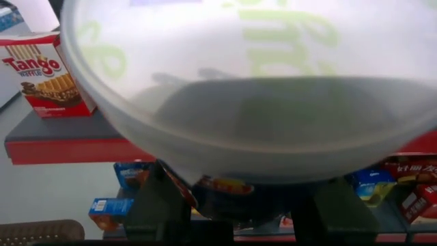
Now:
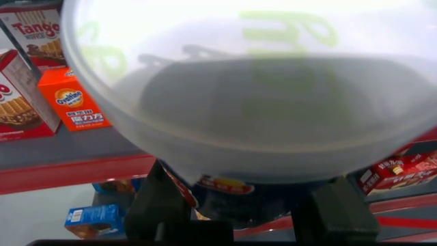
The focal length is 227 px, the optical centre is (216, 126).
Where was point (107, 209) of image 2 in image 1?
[129, 202]
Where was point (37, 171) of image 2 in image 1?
[71, 144]
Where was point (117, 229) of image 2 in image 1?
hidden
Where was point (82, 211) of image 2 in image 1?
[106, 202]
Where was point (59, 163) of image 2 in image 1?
[91, 139]
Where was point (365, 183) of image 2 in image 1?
[409, 209]
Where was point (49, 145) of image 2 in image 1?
[85, 124]
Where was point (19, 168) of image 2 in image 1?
[57, 140]
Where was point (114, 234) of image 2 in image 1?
hidden
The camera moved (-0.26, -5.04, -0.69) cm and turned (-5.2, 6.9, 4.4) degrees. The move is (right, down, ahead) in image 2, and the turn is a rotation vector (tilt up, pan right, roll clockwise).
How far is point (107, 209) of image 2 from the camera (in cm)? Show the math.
In image 1: (129, 202)
Lens distortion: small
Without the rotation = (129, 202) rotated by (5.2, -6.9, -4.4) degrees = (105, 191)
Parallax in y = 191 - 209 = -18 px
Pixels from centre = 191 - 126 = 65 px
Depth = (focal length * move down - pixels from centre * move ahead) / parallax = (227 * (-5.04) - 65 * (-0.69)) / (-18) = (-1144.08 - (-44.85)) / (-18) = -1099.23 / (-18) = 61.1 cm
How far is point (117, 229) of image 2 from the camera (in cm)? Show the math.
In image 1: hidden, so can't triangulate
Estimated depth ≈ 63.4 cm
